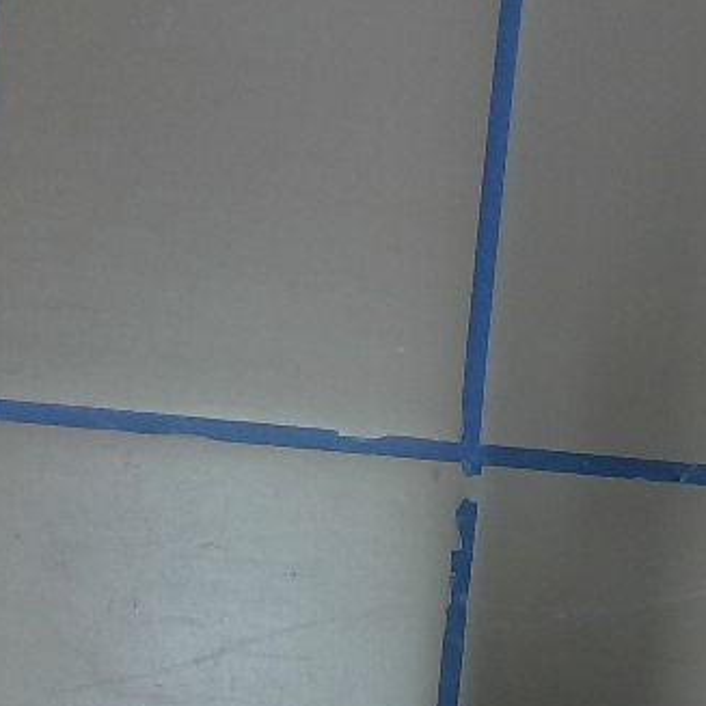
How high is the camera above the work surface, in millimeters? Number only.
474
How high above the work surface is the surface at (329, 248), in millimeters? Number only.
0
